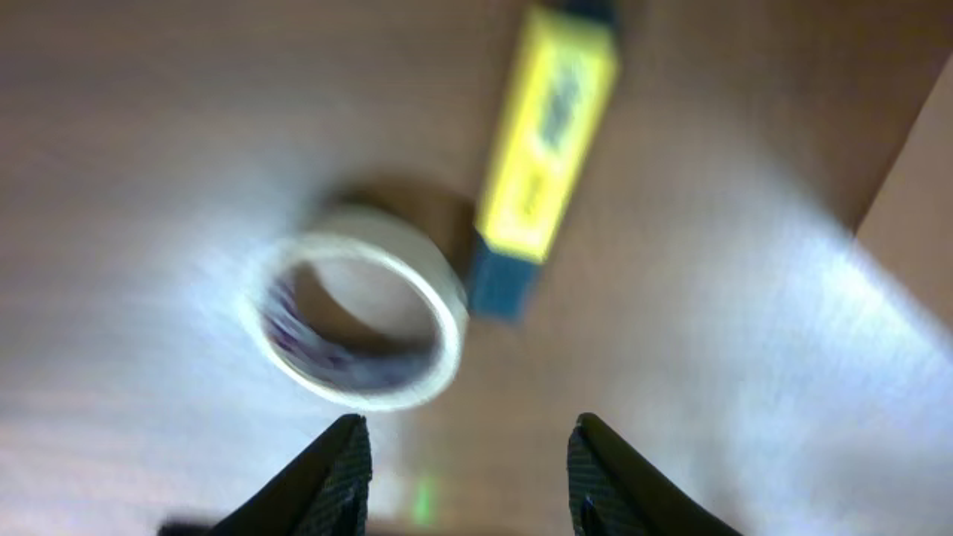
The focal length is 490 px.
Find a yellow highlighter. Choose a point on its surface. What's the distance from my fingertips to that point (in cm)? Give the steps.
Where the fingertips would meet: pixel (473, 440), depth ~ 9.5 cm
Yellow highlighter: pixel (568, 60), depth ~ 14.8 cm
Forward = object depth - fingertip depth = 14.8 - 9.5 = 5.3 cm
Right of the fingertips ~ 2.8 cm
Down from the fingertips ~ -9.8 cm
Straight-line distance = sqrt(forward**2 + right**2 + down**2) = sqrt(5.3**2 + 2.8**2 + (-9.8)**2) = 11.5 cm
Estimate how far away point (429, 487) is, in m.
0.303
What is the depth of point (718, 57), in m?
0.154
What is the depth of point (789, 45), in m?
0.149
